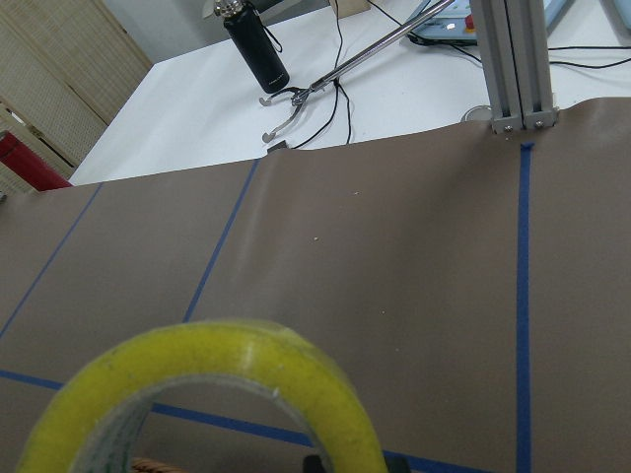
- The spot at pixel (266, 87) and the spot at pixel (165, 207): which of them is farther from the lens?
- The spot at pixel (266, 87)
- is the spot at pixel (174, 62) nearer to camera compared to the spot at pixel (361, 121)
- Nope
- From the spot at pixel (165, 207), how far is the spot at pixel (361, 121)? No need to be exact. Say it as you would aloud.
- Thirty-nine centimetres
